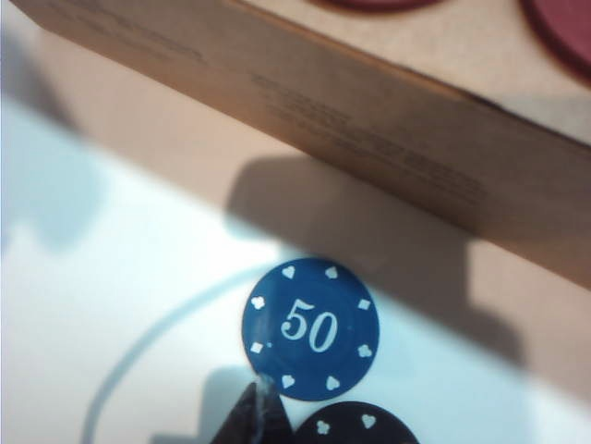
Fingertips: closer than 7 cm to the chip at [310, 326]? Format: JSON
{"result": true}
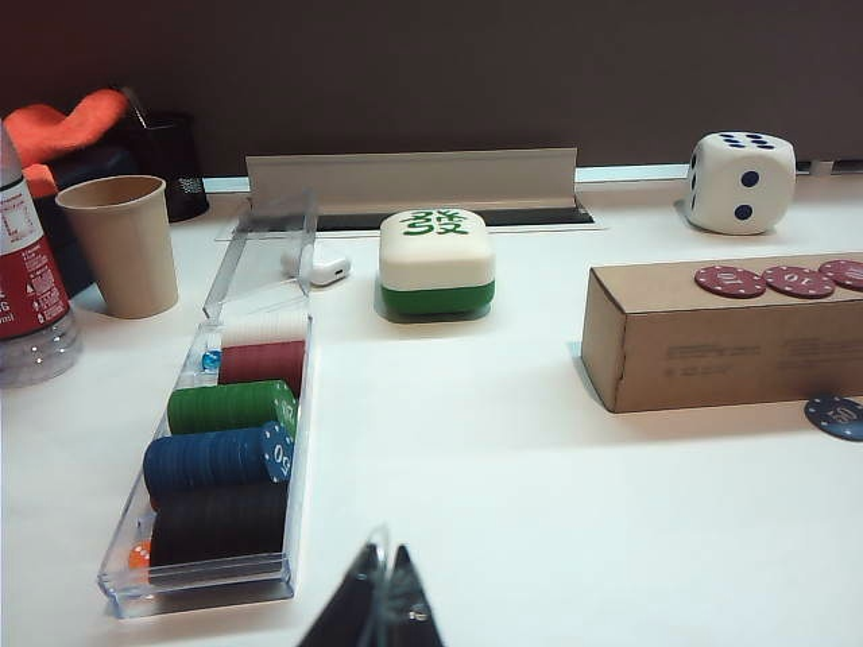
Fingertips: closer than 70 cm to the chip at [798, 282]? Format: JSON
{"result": true}
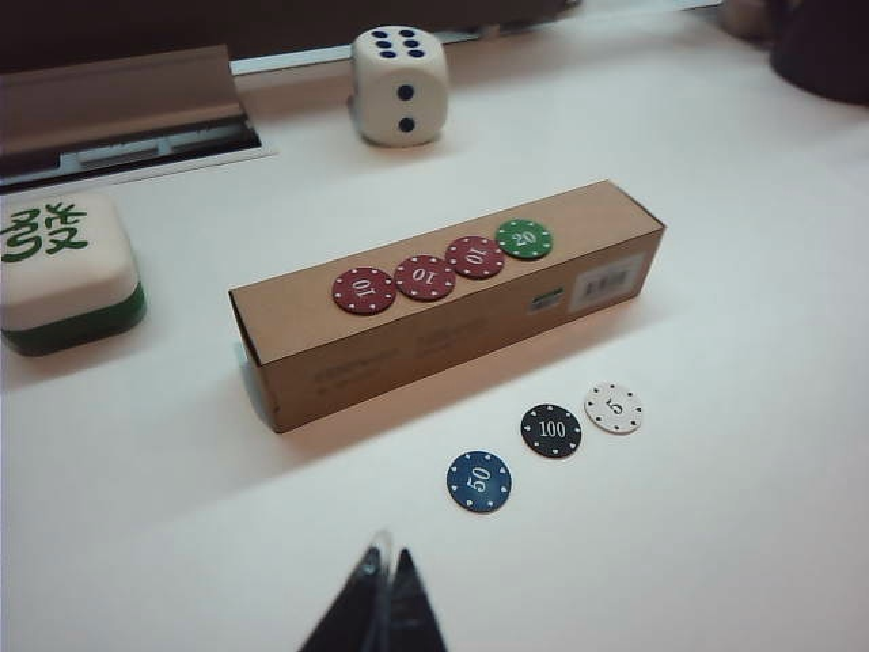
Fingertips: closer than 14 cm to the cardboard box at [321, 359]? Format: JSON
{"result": false}
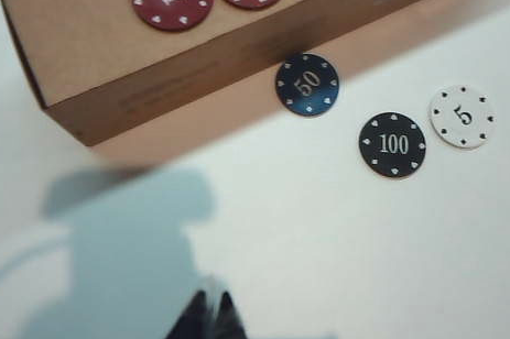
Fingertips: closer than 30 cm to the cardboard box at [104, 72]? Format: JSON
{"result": true}
